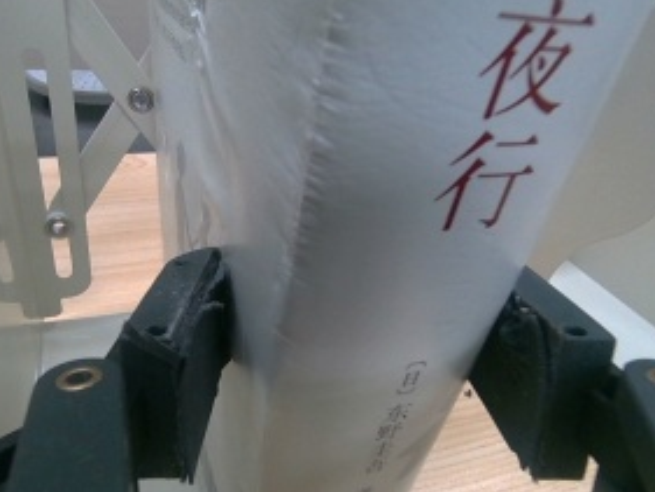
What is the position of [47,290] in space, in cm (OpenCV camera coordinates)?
(-11.8, 1.9, 20.4)

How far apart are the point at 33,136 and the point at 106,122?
25mm

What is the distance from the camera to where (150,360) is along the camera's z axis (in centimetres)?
6.8

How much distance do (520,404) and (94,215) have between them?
272mm

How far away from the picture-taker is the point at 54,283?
0.204m

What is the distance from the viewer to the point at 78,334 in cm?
21.0

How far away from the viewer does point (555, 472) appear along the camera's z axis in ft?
0.256

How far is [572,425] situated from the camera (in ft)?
0.249

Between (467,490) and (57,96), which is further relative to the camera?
(467,490)

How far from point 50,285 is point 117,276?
48mm

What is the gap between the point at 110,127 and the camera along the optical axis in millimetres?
183

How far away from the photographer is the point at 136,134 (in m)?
0.188

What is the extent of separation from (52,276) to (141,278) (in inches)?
2.11

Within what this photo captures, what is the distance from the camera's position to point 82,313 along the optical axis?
224mm

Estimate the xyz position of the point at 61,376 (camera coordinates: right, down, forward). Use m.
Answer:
(-0.035, 0.017, 0.063)

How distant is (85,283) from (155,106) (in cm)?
8.6

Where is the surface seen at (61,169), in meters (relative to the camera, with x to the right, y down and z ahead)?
(-0.100, -0.029, 0.182)

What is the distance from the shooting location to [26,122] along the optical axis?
16.8 centimetres

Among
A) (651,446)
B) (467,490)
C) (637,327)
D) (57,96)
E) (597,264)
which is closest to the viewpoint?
(651,446)

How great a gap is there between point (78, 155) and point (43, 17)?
0.156 feet

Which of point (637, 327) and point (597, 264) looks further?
point (597, 264)

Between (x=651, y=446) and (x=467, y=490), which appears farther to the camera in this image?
(x=467, y=490)

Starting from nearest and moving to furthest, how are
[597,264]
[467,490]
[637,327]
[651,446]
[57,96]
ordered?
[651,446], [57,96], [467,490], [637,327], [597,264]
